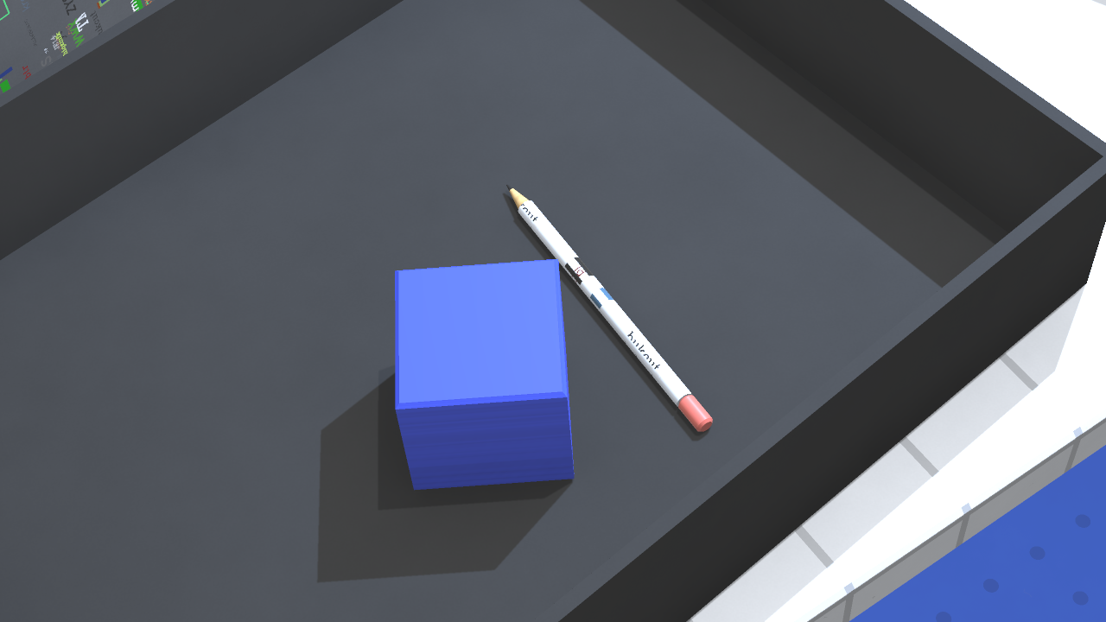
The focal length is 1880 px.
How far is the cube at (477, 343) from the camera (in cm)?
67.0
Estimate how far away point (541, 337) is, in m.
0.638
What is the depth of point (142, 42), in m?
0.720
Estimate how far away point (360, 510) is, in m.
0.668
